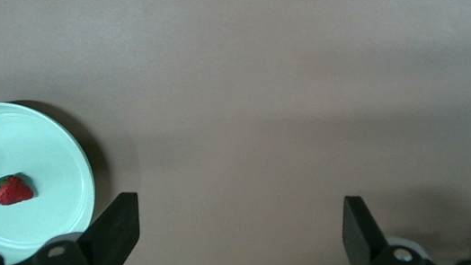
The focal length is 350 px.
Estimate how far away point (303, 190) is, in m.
0.403
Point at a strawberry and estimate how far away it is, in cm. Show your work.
Position in the image: (13, 188)
Opposite edges: (7, 177), (15, 202)
Apparent span = sqrt((15 - 7)^2 + (202 - 177)^2) = 26 px
Actual span ≈ 2.9 cm
Depth = focal length * actual span / apparent span = 350 * 2.9 / 26 = 39.0 cm
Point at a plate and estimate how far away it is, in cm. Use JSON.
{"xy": [45, 144], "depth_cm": 39.8}
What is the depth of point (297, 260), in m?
0.414
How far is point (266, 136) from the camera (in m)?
0.396
